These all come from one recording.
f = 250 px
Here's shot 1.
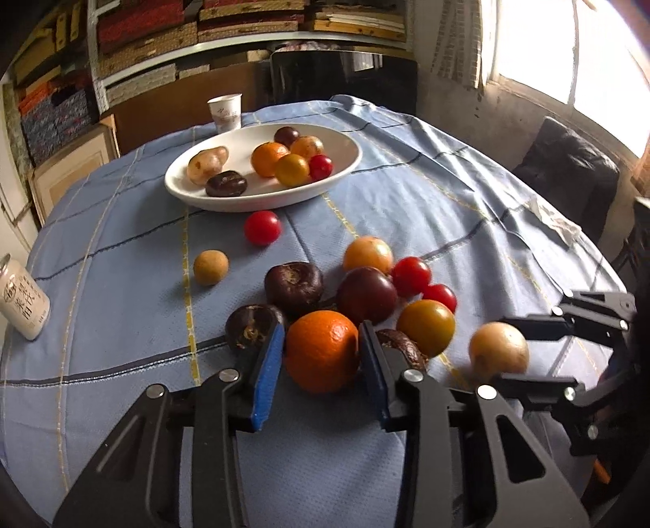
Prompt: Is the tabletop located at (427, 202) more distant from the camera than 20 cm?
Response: yes

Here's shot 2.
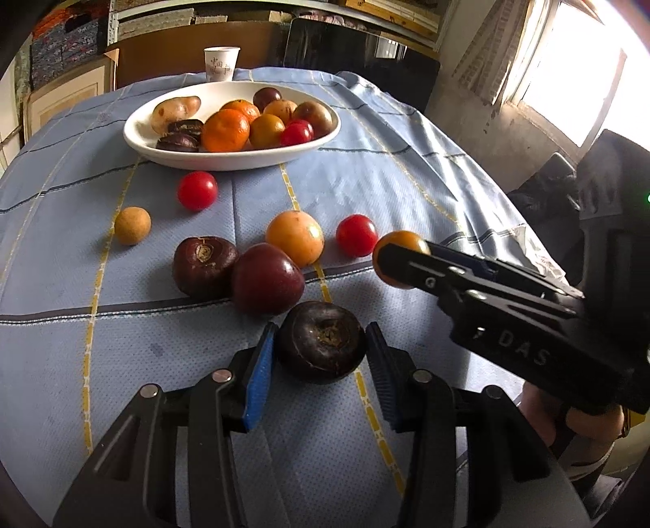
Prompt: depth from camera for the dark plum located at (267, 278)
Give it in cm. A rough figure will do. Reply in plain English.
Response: The depth is 12 cm.

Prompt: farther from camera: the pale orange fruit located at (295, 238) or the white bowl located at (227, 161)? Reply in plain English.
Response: The white bowl is the more distant one.

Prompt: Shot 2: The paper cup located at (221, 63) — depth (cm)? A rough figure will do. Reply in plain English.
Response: About 33 cm.

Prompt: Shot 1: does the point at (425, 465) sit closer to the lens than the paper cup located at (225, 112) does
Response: yes

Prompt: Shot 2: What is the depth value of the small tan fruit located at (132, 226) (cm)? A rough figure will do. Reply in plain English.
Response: Its depth is about 13 cm.

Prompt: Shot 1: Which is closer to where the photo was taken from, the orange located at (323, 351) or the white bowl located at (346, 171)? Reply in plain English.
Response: The nearer one is the orange.

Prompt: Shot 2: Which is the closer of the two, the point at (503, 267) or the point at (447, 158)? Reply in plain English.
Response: That's the point at (503, 267).

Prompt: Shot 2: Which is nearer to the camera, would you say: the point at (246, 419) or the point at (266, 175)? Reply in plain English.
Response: That's the point at (246, 419).

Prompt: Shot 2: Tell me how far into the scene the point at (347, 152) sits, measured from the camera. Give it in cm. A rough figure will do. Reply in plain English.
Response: Its depth is about 28 cm.

